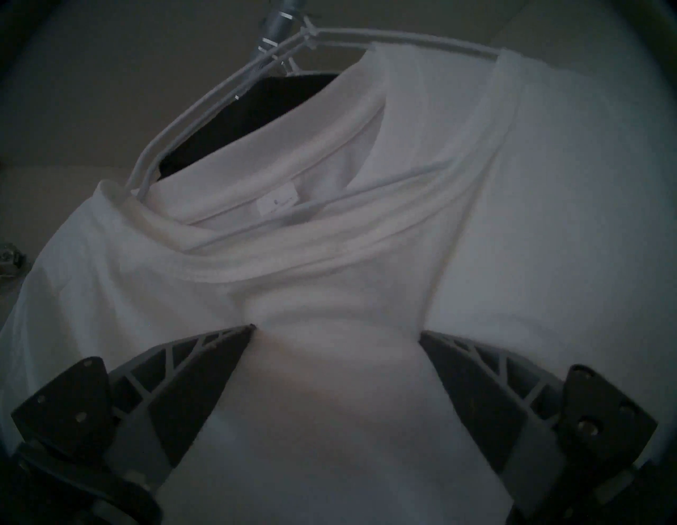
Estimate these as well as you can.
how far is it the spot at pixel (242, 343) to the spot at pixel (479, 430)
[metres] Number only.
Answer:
0.095
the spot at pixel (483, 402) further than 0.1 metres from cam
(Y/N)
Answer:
N
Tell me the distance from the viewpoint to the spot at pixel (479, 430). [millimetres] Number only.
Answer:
71
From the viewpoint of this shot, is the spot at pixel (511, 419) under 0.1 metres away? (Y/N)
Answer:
Y
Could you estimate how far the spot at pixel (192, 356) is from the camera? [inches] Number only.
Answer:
3.1
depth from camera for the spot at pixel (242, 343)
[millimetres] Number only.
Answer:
109
